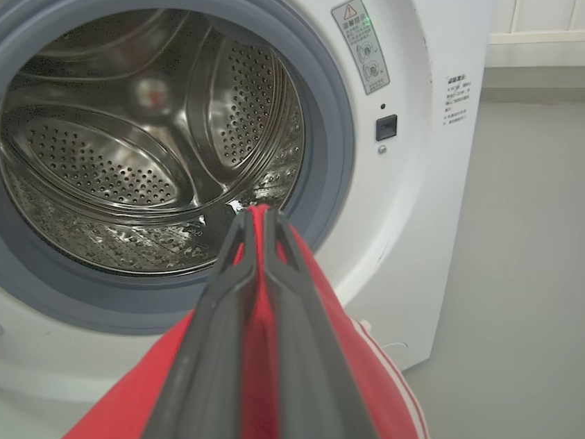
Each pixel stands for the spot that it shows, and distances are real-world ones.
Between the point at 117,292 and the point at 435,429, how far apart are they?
514mm

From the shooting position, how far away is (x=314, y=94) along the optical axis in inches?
11.26

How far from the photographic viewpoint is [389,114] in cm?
32.7

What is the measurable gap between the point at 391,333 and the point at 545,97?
1396mm

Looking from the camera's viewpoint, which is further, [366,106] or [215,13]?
[366,106]

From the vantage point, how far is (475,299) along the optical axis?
0.729 meters

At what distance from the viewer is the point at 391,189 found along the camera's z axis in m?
0.381

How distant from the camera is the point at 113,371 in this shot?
0.368m

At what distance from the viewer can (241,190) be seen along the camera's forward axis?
725mm

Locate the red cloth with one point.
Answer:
(260, 376)

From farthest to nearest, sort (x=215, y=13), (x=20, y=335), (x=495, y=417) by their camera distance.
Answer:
(x=495, y=417) → (x=20, y=335) → (x=215, y=13)

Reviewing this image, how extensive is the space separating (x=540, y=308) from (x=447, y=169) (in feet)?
1.641

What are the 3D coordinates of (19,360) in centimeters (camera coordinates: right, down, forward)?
(-26.4, 13.7, 31.3)

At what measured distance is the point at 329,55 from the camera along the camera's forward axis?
0.897ft

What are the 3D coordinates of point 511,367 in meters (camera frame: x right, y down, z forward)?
(0.369, 0.250, 0.611)

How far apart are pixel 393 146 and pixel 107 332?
1.123 ft

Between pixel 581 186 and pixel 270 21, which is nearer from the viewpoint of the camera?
pixel 270 21

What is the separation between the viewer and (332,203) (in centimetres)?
35.7
